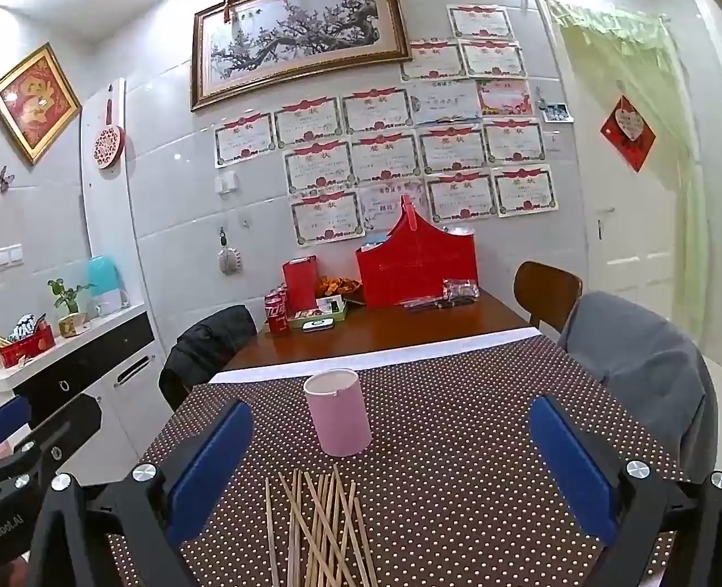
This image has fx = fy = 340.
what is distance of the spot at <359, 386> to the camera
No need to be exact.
~47 cm
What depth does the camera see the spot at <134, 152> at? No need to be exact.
~131 cm
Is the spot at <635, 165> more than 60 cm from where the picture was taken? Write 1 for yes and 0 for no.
1
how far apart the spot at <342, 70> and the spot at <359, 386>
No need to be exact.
~128 cm
